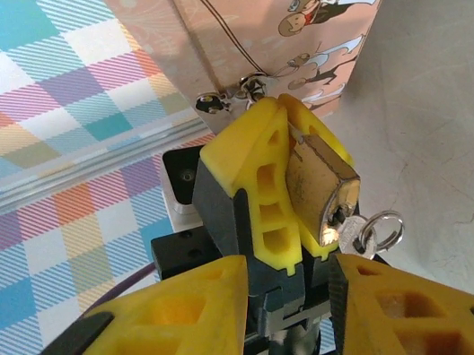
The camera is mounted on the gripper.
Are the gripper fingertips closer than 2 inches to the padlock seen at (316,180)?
yep

